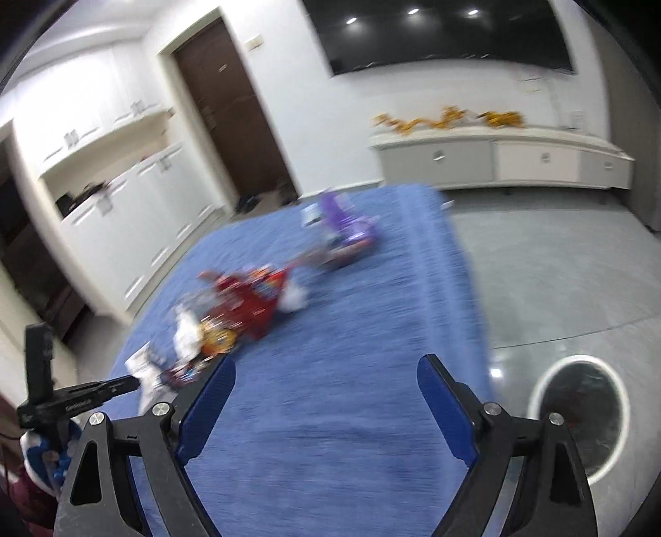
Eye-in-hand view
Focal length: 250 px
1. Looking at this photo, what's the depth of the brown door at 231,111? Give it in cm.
179.4 cm
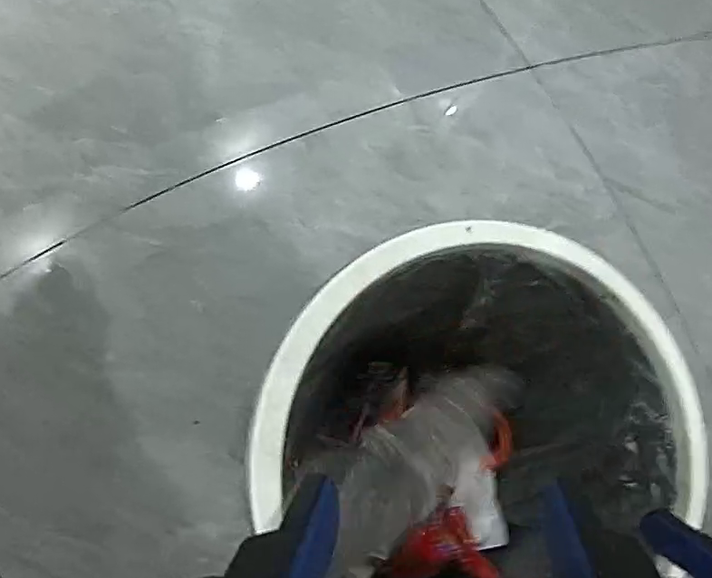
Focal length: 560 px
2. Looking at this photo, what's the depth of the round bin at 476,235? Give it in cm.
27.1 cm
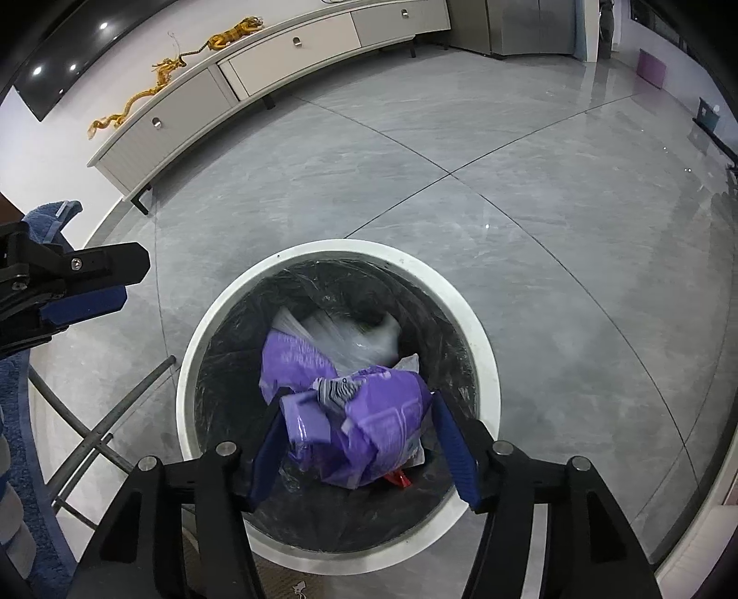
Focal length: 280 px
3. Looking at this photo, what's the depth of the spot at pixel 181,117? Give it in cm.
71.8 cm
